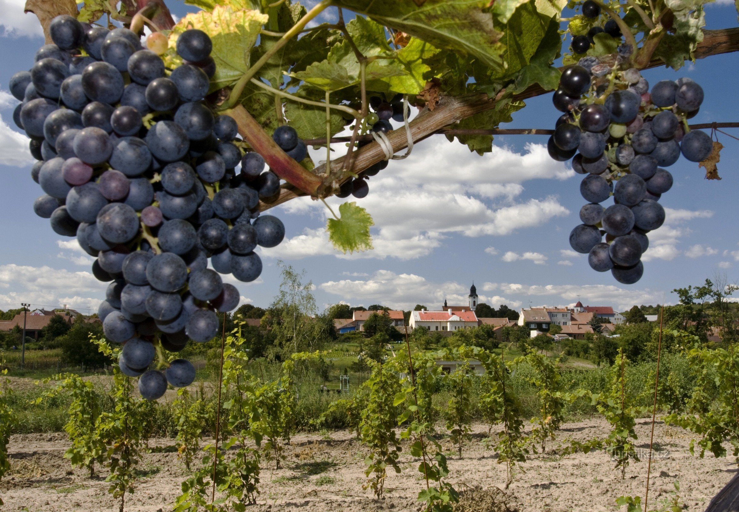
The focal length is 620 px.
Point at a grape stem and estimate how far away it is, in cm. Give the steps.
Location: (304, 100)
Endpoints: (252, 83), (360, 115)
Span in pixels = √((360 - 252)² + (115 - 83)²) = 113 px
Physical span ≈ 5.8 cm
Depth = focal length · physical span / span in pixels = 620 · 5.8 / 113 = 31.8 cm
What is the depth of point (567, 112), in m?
0.355
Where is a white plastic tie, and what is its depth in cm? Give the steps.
Location: (386, 141)
Endpoints: (387, 159), (407, 97)
Span in pixels = √((407 - 387)² + (159 - 97)²) = 65 px
Physical span ≈ 3.8 cm
Depth = focal length · physical span / span in pixels = 620 · 3.8 / 65 = 36.2 cm
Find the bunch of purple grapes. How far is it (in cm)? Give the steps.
Location: (145, 187)
Endpoints: (74, 18), (193, 377)
Span in pixels = √((193 - 74)² + (377 - 18)²) = 378 px
Physical span ≈ 15.9 cm
Depth = focal length · physical span / span in pixels = 620 · 15.9 / 378 = 26.1 cm
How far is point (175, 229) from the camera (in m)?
0.258
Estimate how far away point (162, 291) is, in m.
0.257
